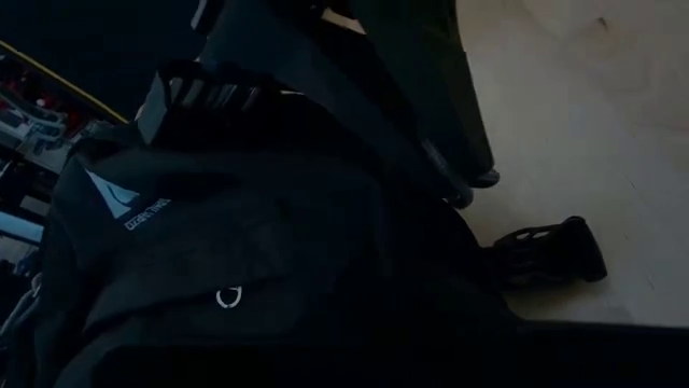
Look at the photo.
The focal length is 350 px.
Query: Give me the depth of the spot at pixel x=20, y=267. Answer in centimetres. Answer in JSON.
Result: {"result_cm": 299.6}
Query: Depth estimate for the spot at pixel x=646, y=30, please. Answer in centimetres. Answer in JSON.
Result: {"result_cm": 18.5}
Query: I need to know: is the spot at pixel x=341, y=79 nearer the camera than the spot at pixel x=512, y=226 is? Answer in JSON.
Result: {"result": true}
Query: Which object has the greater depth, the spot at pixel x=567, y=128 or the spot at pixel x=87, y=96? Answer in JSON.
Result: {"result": "spot at pixel x=87, y=96"}
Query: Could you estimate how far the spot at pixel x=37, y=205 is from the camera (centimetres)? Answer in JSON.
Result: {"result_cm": 278.8}
